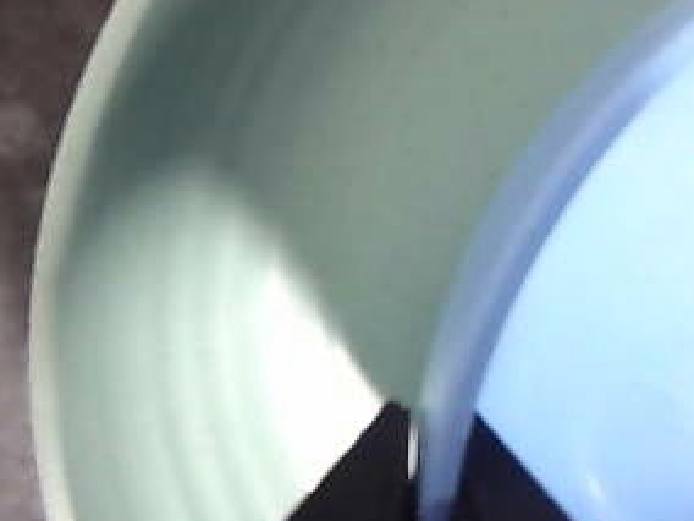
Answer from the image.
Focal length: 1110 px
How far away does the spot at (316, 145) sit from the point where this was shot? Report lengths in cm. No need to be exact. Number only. 16
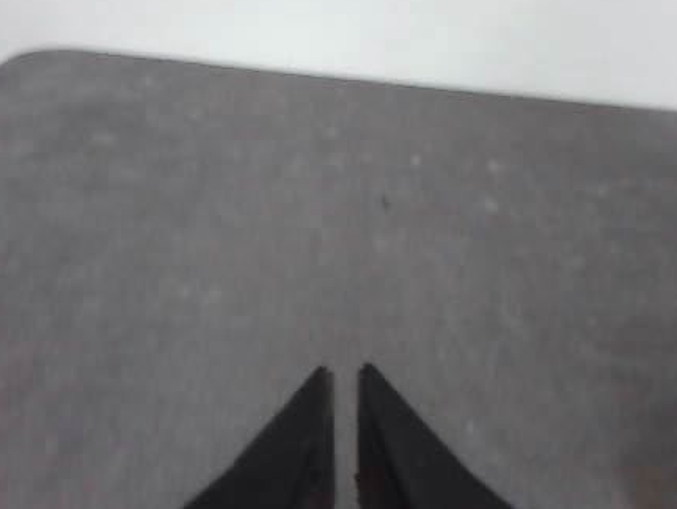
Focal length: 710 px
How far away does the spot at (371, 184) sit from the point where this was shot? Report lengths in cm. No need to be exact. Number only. 52
